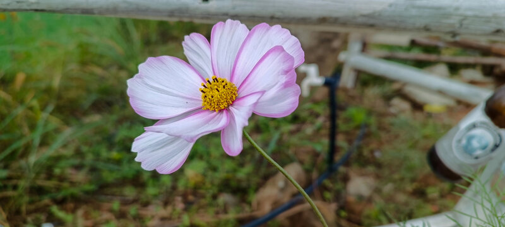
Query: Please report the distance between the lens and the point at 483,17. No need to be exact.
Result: Approximately 25 cm
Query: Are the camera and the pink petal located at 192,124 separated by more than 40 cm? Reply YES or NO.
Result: NO
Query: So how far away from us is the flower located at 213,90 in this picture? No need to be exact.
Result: Approximately 17 cm
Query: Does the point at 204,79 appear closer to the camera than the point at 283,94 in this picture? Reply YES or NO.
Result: NO
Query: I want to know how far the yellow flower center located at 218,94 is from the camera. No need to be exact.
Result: Approximately 17 cm
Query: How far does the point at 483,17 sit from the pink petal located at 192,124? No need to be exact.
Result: Approximately 18 cm
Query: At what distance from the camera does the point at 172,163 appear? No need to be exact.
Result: Approximately 16 cm
